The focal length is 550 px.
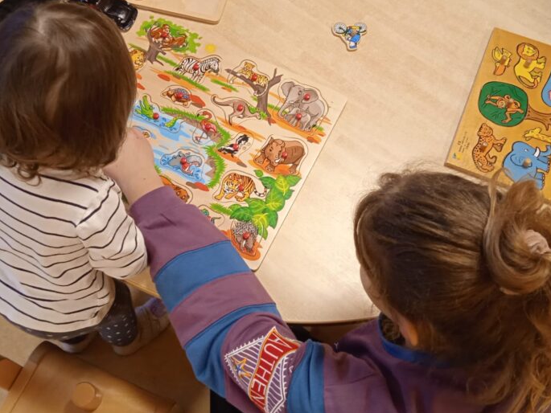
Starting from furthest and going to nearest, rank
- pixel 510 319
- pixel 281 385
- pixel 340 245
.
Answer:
pixel 340 245
pixel 281 385
pixel 510 319

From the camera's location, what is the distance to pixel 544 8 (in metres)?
0.95

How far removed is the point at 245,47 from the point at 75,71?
15.3 inches

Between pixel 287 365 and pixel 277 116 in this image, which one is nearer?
pixel 287 365

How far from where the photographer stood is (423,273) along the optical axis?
519mm

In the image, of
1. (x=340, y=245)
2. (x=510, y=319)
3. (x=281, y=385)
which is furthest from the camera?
(x=340, y=245)

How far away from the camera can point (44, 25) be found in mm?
552

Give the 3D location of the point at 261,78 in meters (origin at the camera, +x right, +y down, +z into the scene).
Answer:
(-0.02, -0.20, 0.87)

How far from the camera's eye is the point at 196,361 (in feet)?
2.28

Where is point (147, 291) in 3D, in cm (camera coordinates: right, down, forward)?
(-18, 12, 77)

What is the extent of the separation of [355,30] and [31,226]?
58 centimetres

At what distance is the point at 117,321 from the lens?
1062mm

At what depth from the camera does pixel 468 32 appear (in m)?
0.92

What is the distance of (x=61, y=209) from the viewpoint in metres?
0.65

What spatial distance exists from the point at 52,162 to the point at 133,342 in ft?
2.39

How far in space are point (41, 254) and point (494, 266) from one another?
55 centimetres

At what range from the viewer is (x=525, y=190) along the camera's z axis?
0.52m

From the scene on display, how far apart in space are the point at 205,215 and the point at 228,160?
0.32 feet

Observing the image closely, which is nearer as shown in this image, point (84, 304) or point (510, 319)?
point (510, 319)

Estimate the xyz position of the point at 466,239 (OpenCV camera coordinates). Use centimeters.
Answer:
(17, 3, 50)

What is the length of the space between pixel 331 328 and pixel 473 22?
73 centimetres

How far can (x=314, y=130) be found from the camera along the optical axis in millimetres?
840
